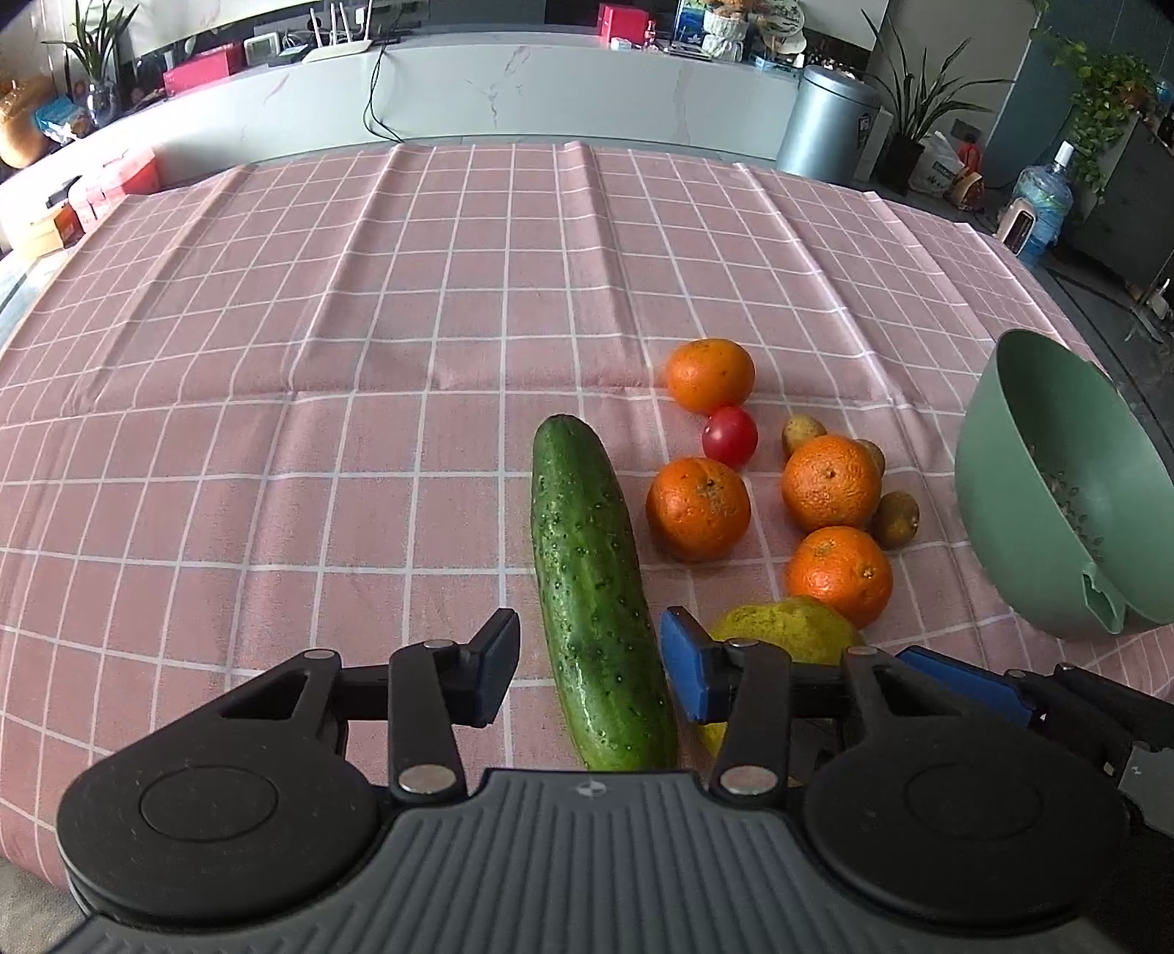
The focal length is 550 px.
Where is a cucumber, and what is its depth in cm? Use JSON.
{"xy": [601, 641], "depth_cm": 17.2}
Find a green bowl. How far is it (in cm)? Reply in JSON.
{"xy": [1049, 468], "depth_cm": 28.7}
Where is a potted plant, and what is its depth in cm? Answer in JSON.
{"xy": [919, 100], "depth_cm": 131.9}
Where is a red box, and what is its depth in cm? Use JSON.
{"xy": [617, 21], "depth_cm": 120.7}
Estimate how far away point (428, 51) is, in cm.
110.3
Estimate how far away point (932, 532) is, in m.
0.251
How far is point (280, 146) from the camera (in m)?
1.221
